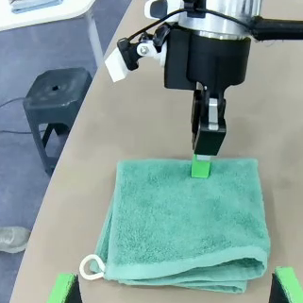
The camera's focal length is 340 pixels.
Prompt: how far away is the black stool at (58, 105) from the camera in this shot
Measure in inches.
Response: 53.0

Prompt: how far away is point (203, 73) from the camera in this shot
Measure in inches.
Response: 13.3

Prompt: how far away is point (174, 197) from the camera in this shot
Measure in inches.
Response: 16.4

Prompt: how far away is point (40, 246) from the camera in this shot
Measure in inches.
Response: 16.2

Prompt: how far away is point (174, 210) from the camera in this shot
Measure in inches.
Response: 15.9

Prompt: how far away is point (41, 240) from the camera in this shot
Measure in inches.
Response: 16.4

